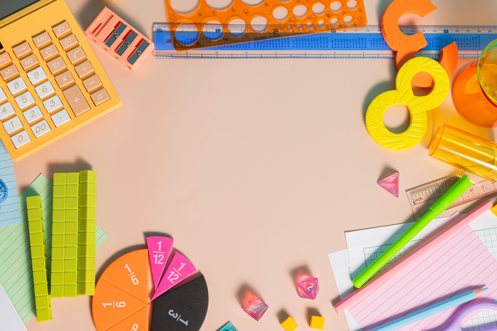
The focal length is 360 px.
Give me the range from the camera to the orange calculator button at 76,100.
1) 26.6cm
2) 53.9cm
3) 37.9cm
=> 1) 26.6cm
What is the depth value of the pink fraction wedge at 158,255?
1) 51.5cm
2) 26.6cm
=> 2) 26.6cm
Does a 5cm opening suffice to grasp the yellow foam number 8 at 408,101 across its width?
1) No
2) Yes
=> 2) Yes
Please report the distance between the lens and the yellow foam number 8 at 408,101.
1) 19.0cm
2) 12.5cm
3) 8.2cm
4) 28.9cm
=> 4) 28.9cm
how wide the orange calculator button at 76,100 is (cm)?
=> 1.2cm.
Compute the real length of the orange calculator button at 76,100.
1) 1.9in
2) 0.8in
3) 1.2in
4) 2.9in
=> 2) 0.8in
